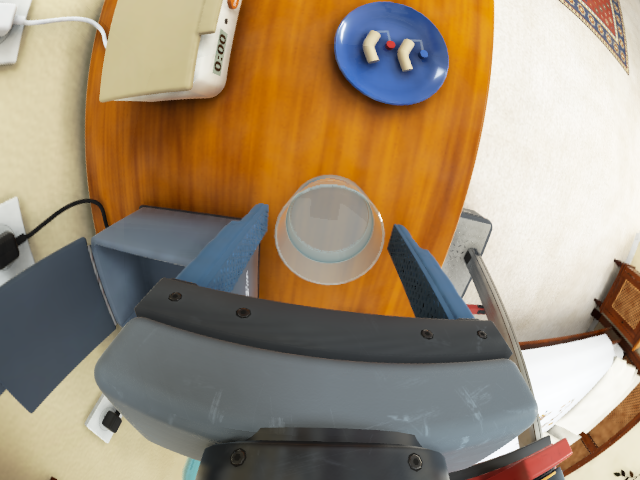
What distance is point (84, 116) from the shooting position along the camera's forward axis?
0.199m

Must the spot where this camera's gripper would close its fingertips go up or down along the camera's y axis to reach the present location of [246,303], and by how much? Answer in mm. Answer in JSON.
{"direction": "down", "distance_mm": 31}

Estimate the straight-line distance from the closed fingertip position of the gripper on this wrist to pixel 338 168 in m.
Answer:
0.055

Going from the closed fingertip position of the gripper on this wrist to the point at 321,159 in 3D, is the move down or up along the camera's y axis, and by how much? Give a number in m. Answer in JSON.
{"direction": "up", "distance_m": 0.061}

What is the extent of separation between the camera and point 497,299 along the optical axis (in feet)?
2.378

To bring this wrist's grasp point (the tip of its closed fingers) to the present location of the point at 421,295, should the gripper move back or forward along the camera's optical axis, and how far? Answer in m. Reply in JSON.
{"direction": "back", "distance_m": 0.079}

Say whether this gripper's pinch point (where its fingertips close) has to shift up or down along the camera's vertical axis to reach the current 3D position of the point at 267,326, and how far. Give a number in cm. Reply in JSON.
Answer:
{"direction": "down", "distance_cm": 3.6}

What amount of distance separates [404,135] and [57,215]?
1.283 feet

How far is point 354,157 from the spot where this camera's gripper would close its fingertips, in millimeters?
66

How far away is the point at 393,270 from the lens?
0.259m

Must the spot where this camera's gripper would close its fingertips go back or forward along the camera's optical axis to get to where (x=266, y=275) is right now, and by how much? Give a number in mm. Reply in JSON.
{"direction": "forward", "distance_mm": 60}

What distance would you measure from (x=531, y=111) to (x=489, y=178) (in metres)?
0.467

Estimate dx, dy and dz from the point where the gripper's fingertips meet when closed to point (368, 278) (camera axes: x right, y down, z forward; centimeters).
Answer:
(4.4, 5.2, 5.7)

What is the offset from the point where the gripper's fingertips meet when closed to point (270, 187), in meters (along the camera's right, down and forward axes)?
(-0.055, -0.038, 0.019)

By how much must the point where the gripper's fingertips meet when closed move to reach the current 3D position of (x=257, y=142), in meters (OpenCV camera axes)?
(-0.065, -0.077, 0.001)

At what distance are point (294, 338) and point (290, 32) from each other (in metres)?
0.232

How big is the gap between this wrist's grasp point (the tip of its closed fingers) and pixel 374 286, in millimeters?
101

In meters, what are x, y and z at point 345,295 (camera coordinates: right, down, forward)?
(0.029, 0.062, 0.275)

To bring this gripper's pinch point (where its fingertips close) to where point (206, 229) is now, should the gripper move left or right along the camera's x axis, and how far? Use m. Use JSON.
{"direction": "left", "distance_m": 0.109}

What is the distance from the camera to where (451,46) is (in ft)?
0.524
